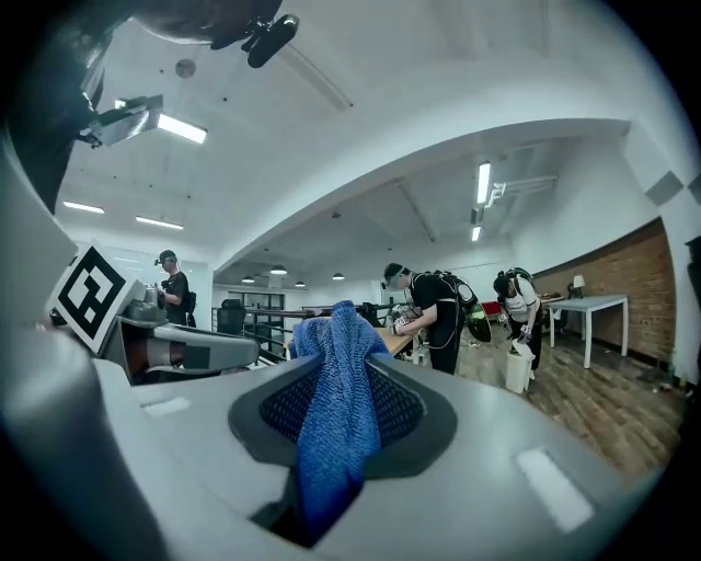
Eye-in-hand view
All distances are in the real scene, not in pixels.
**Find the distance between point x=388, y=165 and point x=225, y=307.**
3.03 m

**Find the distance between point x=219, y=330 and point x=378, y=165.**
3.09 m

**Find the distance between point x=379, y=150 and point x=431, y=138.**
0.45 m

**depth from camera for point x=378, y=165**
1.19 m

